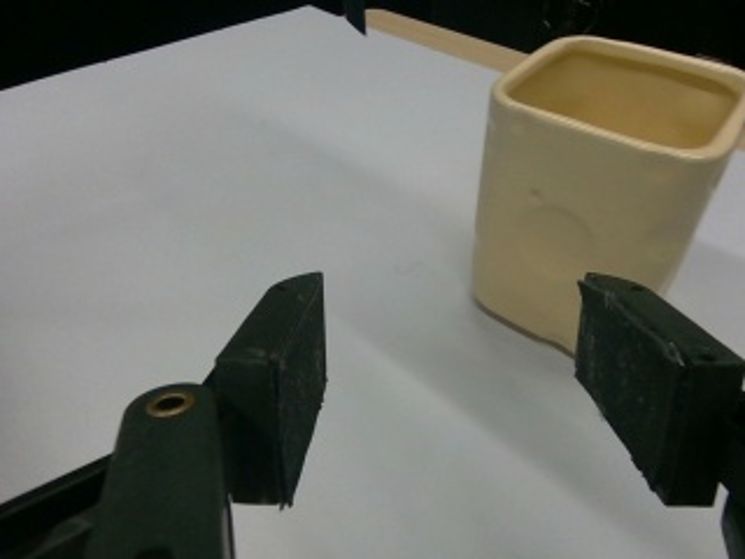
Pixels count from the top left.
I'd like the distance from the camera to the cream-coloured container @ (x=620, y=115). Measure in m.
0.224 m from the camera.

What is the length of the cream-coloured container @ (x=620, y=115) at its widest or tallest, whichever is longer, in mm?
Roughly 128 mm at its longest.

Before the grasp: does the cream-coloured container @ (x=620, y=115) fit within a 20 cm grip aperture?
yes

